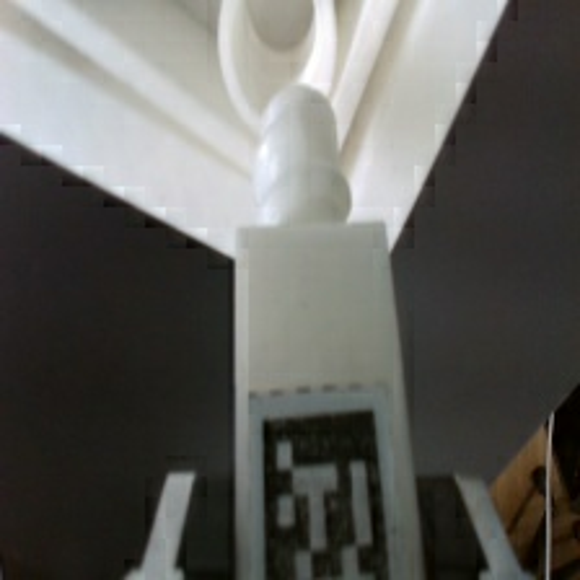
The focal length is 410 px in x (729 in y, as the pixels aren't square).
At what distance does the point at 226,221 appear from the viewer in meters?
0.14

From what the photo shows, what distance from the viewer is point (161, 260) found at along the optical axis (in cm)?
18.4

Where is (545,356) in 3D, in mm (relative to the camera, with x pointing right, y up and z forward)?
(131, -21, 215)

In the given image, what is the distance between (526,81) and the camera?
15.3 centimetres

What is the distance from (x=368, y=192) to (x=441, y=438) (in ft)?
0.46

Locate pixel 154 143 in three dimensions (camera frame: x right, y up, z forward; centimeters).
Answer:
(-4.4, 2.5, 12.9)

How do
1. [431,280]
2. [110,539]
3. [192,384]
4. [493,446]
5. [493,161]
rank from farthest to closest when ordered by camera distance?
1. [110,539]
2. [493,446]
3. [192,384]
4. [431,280]
5. [493,161]

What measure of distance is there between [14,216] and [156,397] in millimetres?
84

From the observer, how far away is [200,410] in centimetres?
22.9

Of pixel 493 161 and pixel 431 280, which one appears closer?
pixel 493 161

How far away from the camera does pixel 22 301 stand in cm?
19.3

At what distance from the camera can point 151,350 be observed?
208 millimetres

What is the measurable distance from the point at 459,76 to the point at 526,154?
0.207ft

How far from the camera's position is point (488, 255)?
7.32 inches

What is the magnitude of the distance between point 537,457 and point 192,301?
5.241ft

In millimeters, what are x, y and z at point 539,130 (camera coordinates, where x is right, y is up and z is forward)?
(97, 34, 161)

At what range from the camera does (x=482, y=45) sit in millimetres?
117

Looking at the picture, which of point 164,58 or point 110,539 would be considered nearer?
point 164,58

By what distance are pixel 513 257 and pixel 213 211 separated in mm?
136

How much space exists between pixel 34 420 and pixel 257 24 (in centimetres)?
18.6

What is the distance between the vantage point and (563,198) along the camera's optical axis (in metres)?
0.17

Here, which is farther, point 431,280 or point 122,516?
point 122,516

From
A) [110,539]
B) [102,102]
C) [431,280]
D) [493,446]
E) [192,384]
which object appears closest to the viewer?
[102,102]
